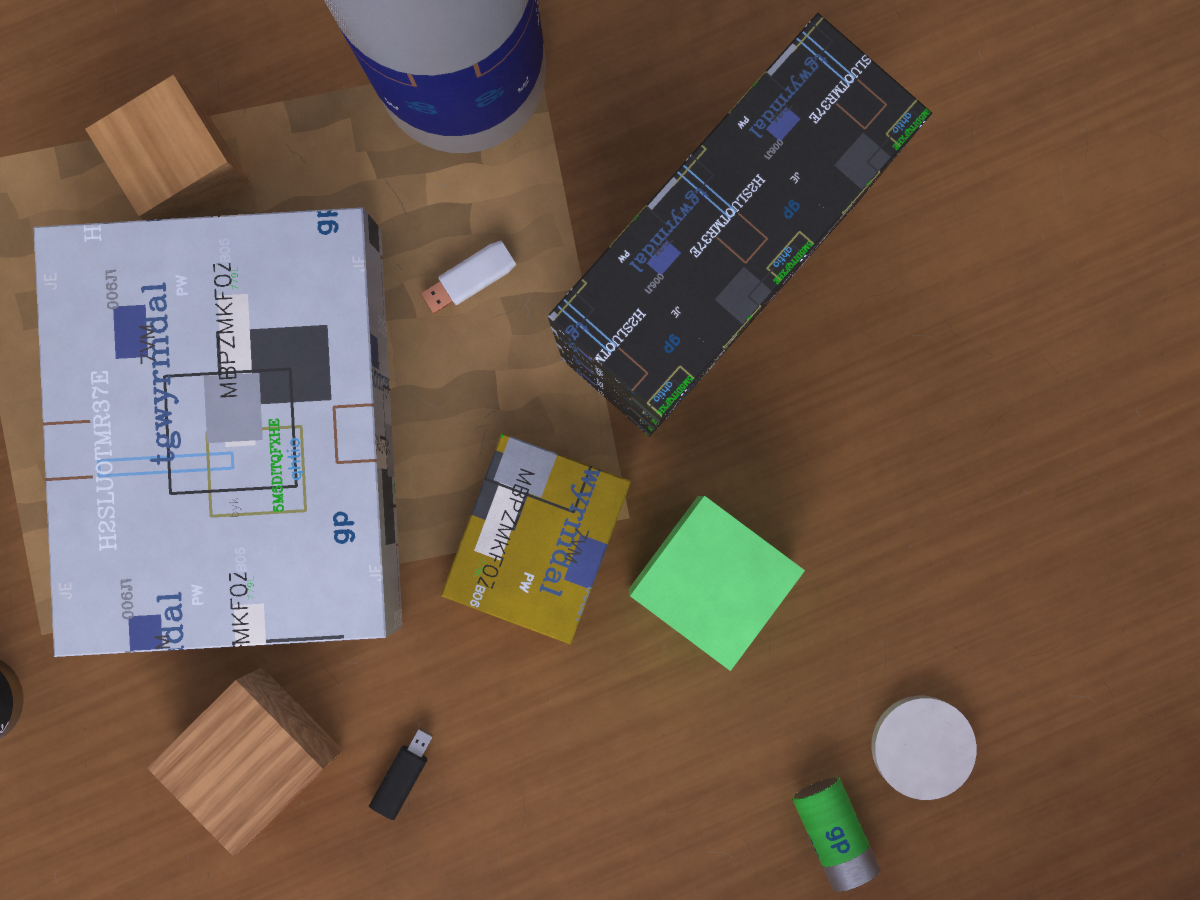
the plug at <401, 776> range from camera: 82 centimetres
depth to the cube at <715, 581>: 78 centimetres
Euclidean the plug at <401, 776>–pixel <261, 742>: 8 centimetres
the box at <535, 538> range from camera: 81 centimetres
